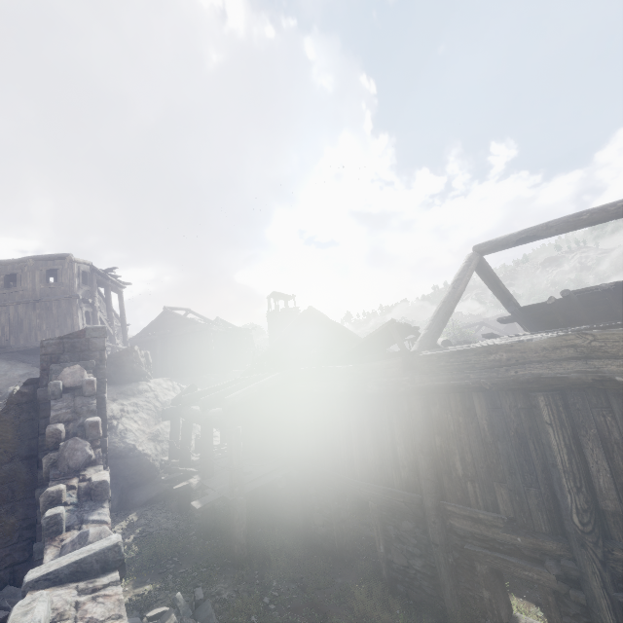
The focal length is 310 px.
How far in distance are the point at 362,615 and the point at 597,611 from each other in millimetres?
4059

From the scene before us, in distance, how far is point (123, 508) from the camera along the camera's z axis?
41.4 feet

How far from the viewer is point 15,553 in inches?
261

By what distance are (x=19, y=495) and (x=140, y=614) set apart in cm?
371

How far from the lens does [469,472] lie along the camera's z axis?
5824mm

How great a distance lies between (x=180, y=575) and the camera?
8.12m

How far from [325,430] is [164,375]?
1230 inches

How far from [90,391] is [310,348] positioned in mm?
7364

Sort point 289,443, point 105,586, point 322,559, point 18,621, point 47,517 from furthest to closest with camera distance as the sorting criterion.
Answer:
point 289,443 > point 322,559 > point 47,517 > point 105,586 > point 18,621

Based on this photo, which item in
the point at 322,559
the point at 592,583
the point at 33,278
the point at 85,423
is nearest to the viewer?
the point at 592,583

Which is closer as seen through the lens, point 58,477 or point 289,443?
point 58,477

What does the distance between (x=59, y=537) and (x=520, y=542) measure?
6.90m

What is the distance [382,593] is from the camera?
682 centimetres

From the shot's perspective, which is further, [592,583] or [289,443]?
[289,443]

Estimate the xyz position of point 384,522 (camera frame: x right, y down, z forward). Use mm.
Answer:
(1701, 4942, 7305)

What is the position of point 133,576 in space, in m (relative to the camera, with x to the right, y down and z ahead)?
(-4.62, 6.91, 8.11)

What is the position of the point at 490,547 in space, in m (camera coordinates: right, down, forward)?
(3.17, 4.19, 5.52)

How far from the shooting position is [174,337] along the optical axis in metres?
36.0

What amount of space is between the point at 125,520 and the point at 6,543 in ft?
18.9

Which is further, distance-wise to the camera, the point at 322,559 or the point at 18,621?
the point at 322,559

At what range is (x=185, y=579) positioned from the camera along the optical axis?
7.80m

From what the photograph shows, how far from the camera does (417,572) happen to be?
6570 millimetres

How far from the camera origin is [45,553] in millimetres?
3871
